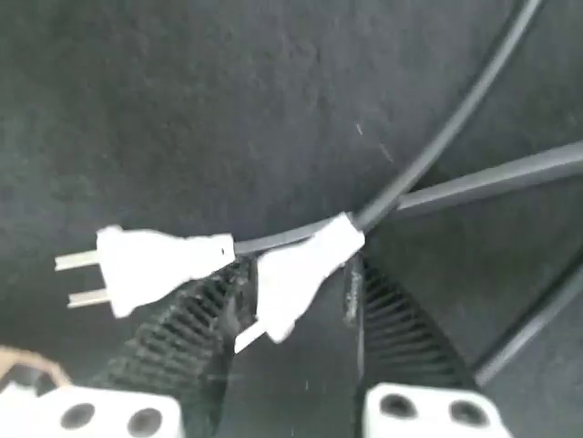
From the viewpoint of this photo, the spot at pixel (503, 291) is 13.2 cm away.
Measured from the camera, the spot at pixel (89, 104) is 11.3 cm away.
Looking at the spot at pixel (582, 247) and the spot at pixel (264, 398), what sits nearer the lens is the spot at pixel (582, 247).
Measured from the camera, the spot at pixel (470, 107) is 10.8 cm away.
